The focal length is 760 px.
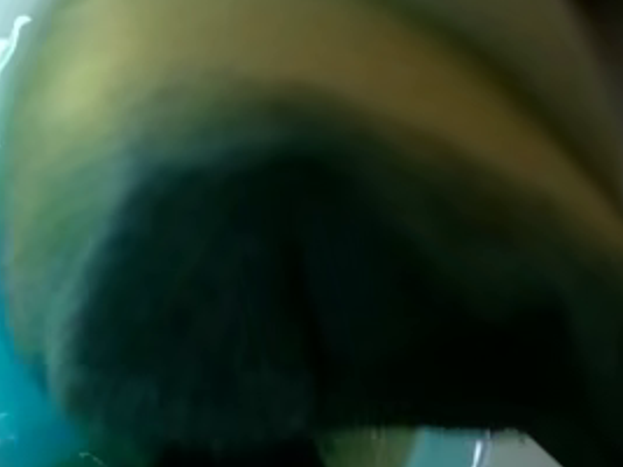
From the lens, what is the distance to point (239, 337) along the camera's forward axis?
0.297 feet

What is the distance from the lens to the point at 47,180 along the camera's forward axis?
0.081 metres

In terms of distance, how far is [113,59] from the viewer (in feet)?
0.258

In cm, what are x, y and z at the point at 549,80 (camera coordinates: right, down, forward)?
(3.1, -2.0, 10.2)

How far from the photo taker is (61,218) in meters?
0.083

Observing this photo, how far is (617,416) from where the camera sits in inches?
3.53

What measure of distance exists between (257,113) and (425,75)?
0.022 m

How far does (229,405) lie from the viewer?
0.090 metres

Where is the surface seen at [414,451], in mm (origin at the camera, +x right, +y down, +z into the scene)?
(15, 33, 121)

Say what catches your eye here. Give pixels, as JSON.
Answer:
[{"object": "sponge", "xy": [262, 234]}]

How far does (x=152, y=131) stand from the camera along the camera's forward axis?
0.082 m

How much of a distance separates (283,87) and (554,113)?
41 millimetres

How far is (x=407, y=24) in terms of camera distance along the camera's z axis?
0.092 meters
